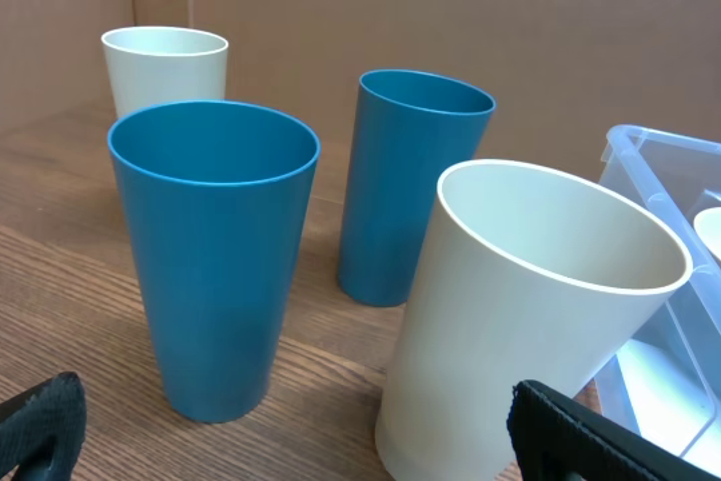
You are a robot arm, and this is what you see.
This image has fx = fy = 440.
1. Given the gripper's current pointing direction, how far ahead of the fingertips is the blue cup near (215, 158) (mm)? Leave out the unit.
161
2. With depth held fixed, what translation aligns the gripper with the blue cup near (215, 158) (mm)? Leave out the unit. Positive means left and up.
47, 9
